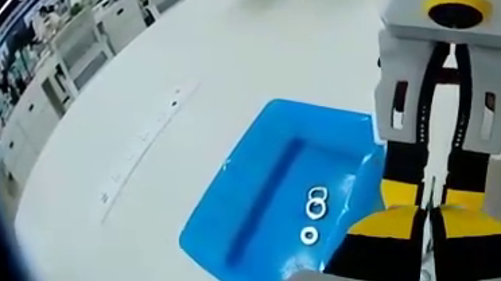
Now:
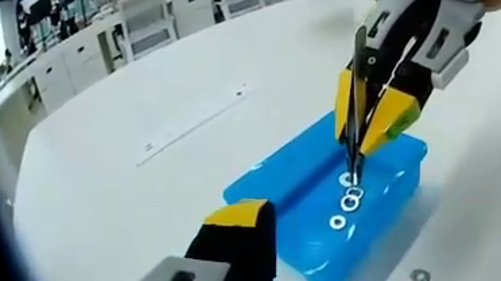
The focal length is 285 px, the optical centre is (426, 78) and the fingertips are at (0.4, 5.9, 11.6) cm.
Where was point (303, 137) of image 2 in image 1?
[246, 141]
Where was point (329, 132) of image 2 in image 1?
[272, 128]
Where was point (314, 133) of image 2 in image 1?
[256, 133]
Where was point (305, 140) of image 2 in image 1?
[249, 144]
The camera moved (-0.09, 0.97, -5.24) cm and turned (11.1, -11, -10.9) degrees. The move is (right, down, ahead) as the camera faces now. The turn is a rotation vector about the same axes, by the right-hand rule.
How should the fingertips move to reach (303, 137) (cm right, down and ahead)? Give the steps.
Match in image 1: (246, 141)
Lens distortion: large, but it has little effect on this depth
Corrected for the turn = (246, 141) rotated by (-11.1, 11, 10.9) degrees = (295, 163)
Parallax in y = 163 − 137 = 26 px
Pixels from centre = 163 − 78 = 85 px
Depth = (focal length × move down − pixels from centre × move ahead) / parallax = (285 × 0.97 − 85 × (-5.24)) / 26 = (276.45 − (-445.4)) / 26 = 721.85 / 26 = 27.8 cm
Right of the camera ≈ -13.0 cm
Down from the camera ≈ 6.3 cm
Offset = (right, down, depth) − fingertips = (-13.0, 6.3, 27.8) − (0.4, 5.9, 11.6) = (-13.4, 0.4, 16.2) cm
Between the fingers? no
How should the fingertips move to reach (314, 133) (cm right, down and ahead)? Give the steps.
Match in image 1: (256, 133)
Lens distortion: large, but it has little effect on this depth
Corrected for the turn = (256, 133) rotated by (-11.1, 11, 10.9) degrees = (306, 158)
Parallax in y = 158 − 133 = 25 px
Pixels from centre = 158 − 78 = 80 px
Depth = (focal length × move down − pixels from centre × move ahead) / parallax = (285 × 0.97 − 80 × (-5.24)) / 25 = (276.45 − (-419.2)) / 25 = 695.65 / 25 = 27.8 cm
Right of the camera ≈ -11.7 cm
Down from the camera ≈ 5.8 cm
Offset = (right, down, depth) − fingertips = (-11.7, 5.8, 27.8) − (0.4, 5.9, 11.6) = (-12.1, -0.1, 16.2) cm
Between the fingers? no
